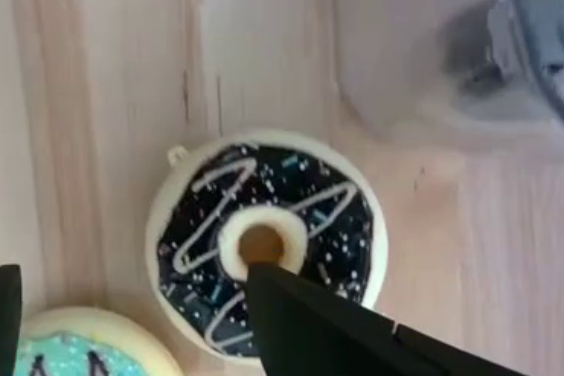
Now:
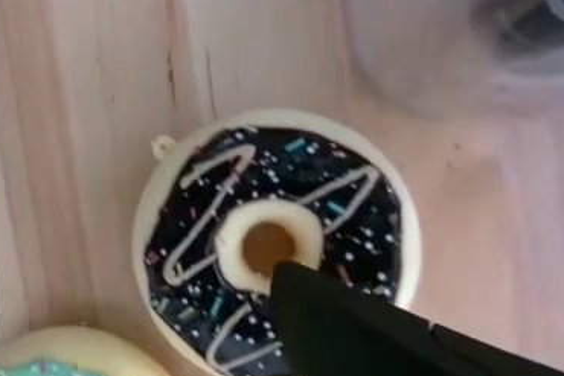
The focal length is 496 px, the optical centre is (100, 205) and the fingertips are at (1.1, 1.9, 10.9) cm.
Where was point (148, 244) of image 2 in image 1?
[161, 237]
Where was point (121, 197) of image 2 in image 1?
[136, 196]
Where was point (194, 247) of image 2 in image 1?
[200, 242]
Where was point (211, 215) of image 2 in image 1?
[216, 216]
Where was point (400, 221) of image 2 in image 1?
[371, 230]
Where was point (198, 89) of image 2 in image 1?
[209, 109]
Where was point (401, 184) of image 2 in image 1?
[374, 198]
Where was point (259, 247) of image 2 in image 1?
[254, 245]
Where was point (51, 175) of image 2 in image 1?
[75, 175]
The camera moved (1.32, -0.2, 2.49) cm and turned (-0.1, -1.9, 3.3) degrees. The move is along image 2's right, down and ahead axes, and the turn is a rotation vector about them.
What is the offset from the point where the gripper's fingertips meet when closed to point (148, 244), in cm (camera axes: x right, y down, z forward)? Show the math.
Same point in image 1: (161, 237)
Lens distortion: small
Without the rotation = (161, 237) rotated by (0.1, 1.9, -3.3) degrees = (179, 232)
Shift in x = 179 - 148 = 31 px
Pixels from centre = 179 - 100 = 79 px
Depth = (focal length * move right - pixels from centre * move ahead) / shift = (496 * 1.32 - 79 * 2.49) / 31 = (654.72 - 196.71) / 31 = 458.01 / 31 = 14.8 cm
Right of the camera = (x - centre x) * depth / focal length = (148 - 100) * 14.8 / 496 = 1.4 cm
Down from the camera = (y - centre y) * depth / focal length = (244 - 205) * 14.8 / 496 = 1.2 cm
Offset = (right, down, depth) - fingertips = (1.4, 1.2, 14.8) - (1.1, 1.9, 10.9) = (0.3, -0.7, 3.9) cm
Between the fingers? no
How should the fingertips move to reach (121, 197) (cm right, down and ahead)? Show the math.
Same point in image 1: (136, 196)
Lens distortion: small
Without the rotation = (136, 196) rotated by (0.1, 1.9, -3.3) degrees = (152, 193)
Shift in x = 152 - 121 = 31 px
Pixels from centre = 152 - 100 = 52 px
Depth = (focal length * move right - pixels from centre * move ahead) / shift = (496 * 1.32 - 52 * 2.49) / 31 = (654.72 - 129.48) / 31 = 525.24 / 31 = 16.9 cm
Right of the camera = (x - centre x) * depth / focal length = (121 - 100) * 16.9 / 496 = 0.7 cm
Down from the camera = (y - centre y) * depth / focal length = (197 - 205) * 16.9 / 496 = -0.3 cm
Offset = (right, down, depth) - fingertips = (0.7, -0.3, 16.9) - (1.1, 1.9, 10.9) = (-0.4, -2.2, 6.0) cm
Between the fingers? no
